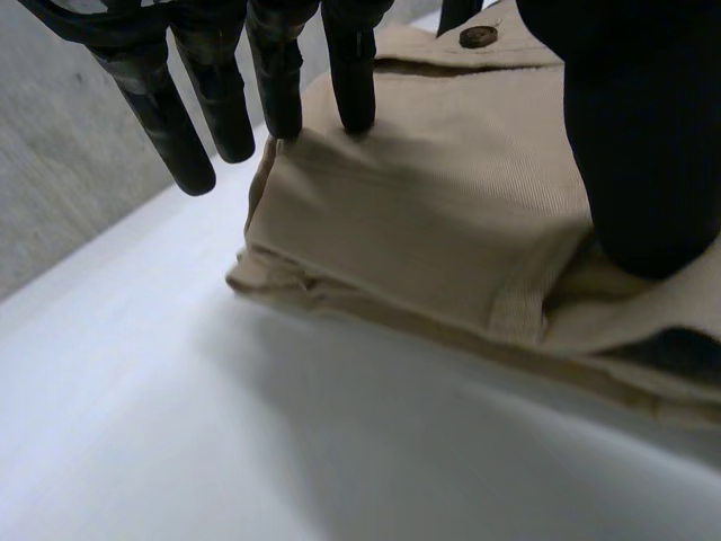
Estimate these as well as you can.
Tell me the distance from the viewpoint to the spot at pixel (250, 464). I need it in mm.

227 mm.

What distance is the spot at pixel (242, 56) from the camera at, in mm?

612 mm.

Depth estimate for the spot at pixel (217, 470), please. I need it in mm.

230 mm.

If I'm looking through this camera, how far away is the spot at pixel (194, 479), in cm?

22.9 cm.

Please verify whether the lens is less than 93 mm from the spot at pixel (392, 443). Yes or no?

No.

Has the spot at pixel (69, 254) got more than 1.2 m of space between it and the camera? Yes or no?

No.

